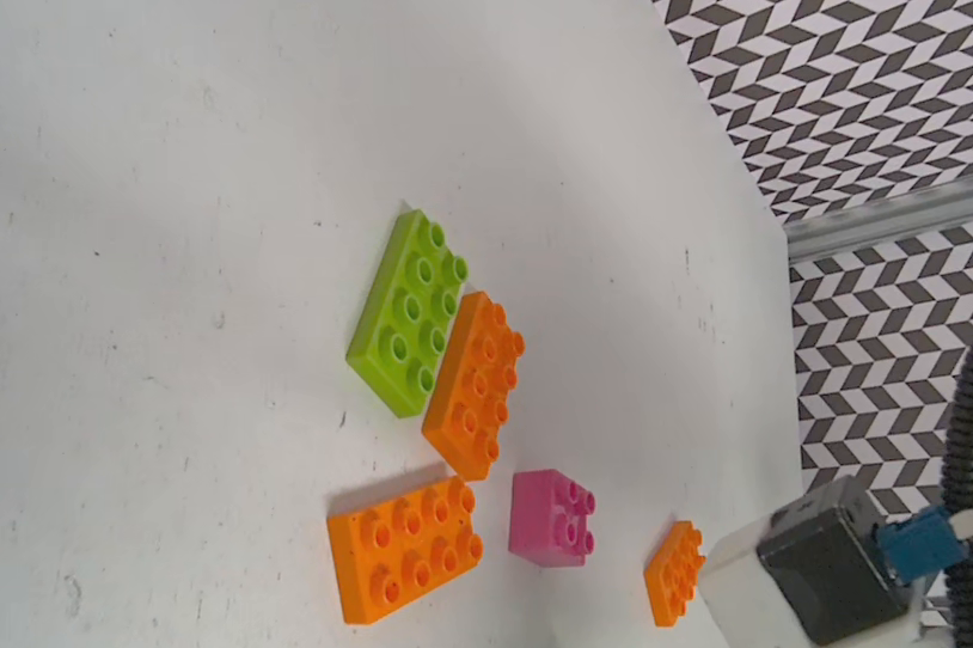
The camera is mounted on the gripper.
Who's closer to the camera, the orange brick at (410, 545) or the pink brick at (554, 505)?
The orange brick

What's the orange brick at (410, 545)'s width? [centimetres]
~3.0 centimetres

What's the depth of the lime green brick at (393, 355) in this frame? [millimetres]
~264 millimetres

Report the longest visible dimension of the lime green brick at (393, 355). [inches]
~2.6 inches

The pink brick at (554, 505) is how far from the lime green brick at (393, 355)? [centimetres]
~10.4 centimetres

